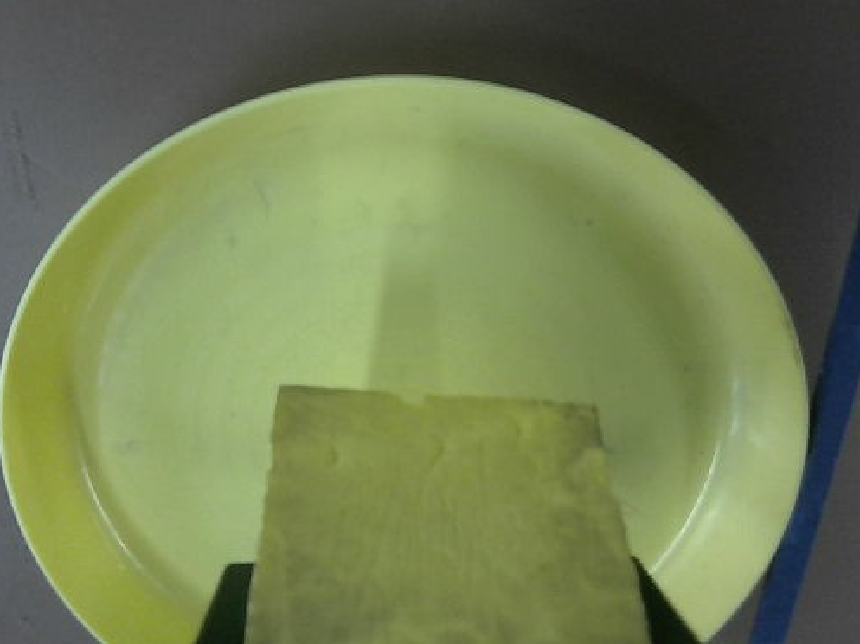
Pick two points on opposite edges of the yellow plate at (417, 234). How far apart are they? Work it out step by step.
Physical size: about 17.6 cm
Edge pixels: (1, 380), (796, 344)
Apparent size = sqrt((796 - 1)^2 + (380 - 344)^2) = 796 px
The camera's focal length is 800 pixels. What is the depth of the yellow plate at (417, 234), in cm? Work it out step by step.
Distance from the camera = focal length * physical size / apparent size = 800 * 17.6 / 796 = 17.7 cm
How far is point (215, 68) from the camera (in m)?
0.17
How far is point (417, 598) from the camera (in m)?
0.12
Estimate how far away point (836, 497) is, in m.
0.21
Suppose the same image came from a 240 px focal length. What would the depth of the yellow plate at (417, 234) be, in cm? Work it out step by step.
Distance from the camera = focal length * physical size / apparent size = 240 * 17.6 / 796 = 5.3 cm
